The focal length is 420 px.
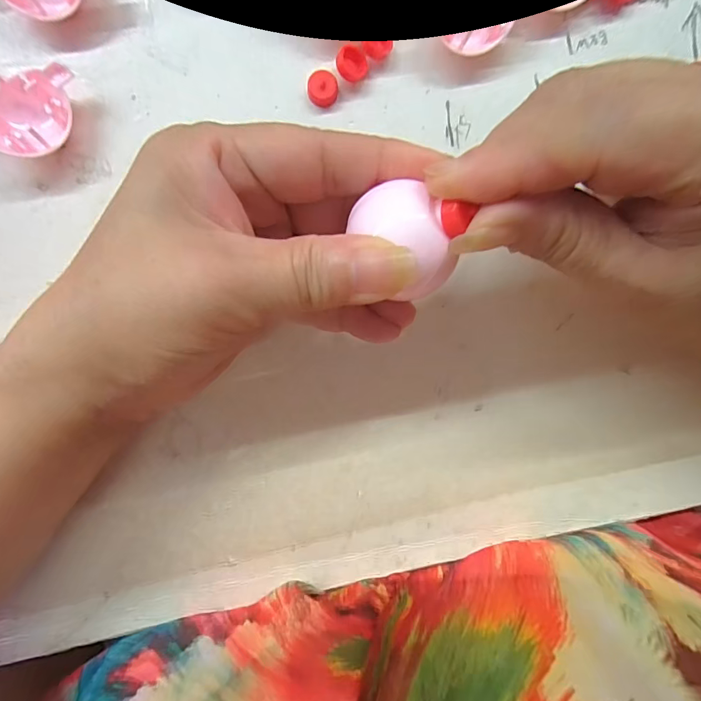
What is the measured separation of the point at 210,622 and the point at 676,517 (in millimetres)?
230

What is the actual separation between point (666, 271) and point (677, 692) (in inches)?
5.09

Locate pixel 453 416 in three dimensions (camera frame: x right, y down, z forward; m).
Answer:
(0.047, 0.030, 0.191)

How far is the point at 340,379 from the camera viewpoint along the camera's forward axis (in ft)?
0.613

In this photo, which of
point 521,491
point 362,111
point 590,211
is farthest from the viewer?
point 521,491

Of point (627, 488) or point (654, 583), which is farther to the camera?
point (627, 488)

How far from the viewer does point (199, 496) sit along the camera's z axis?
0.187 metres

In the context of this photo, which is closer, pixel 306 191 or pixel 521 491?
pixel 306 191

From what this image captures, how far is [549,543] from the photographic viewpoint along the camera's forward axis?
187mm

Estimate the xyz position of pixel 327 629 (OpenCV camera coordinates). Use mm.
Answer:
(-9, 105, 158)

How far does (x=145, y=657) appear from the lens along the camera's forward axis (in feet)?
0.552

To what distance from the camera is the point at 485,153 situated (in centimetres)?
10.5

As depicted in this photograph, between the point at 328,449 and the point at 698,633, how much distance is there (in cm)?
15.1

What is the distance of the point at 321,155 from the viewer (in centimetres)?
11.7

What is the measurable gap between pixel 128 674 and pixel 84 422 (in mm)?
114

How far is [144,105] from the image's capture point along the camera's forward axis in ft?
0.551

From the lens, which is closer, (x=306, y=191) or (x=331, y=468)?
(x=306, y=191)

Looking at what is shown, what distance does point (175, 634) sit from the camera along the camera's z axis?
6.89 inches

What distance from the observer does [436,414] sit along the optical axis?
0.191m

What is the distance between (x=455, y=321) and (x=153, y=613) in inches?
7.53

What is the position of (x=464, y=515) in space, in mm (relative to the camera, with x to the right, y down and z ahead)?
(54, 77, 198)

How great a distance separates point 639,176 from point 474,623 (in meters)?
0.163

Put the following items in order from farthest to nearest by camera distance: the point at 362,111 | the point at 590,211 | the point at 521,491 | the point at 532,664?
the point at 521,491 > the point at 362,111 > the point at 532,664 > the point at 590,211
